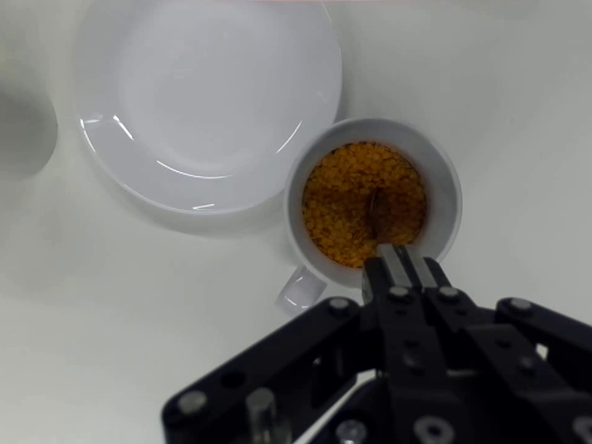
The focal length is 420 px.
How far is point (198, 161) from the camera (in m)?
0.306
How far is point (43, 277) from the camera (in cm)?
31.6
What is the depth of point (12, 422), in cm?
32.1
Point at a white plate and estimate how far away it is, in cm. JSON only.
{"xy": [208, 74], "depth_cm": 30.4}
